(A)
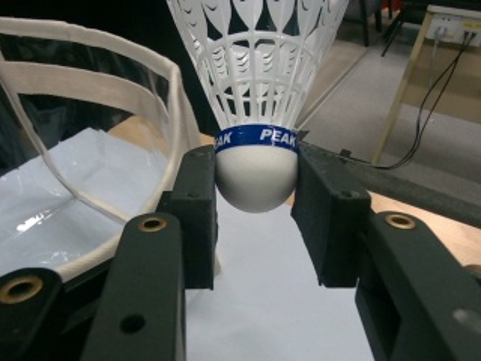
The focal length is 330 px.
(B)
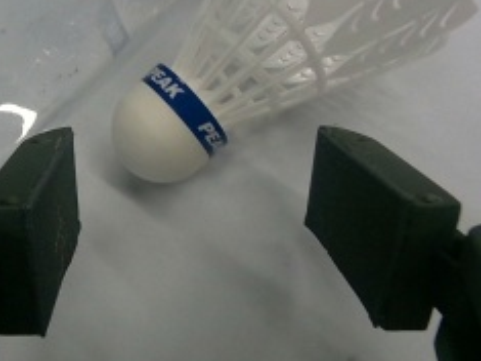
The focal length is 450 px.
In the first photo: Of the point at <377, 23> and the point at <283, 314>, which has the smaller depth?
point at <283, 314>
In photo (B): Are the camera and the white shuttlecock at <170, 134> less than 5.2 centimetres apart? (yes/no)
No
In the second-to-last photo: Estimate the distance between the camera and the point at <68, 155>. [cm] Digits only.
45.0
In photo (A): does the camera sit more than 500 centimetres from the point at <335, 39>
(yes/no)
No
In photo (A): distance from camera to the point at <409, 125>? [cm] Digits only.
186.4
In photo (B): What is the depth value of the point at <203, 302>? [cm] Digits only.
10.5
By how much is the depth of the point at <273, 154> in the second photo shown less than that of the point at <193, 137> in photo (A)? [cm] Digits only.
7.9
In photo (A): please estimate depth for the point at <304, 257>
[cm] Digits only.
33.3
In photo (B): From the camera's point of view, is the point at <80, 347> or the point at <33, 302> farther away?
point at <80, 347>
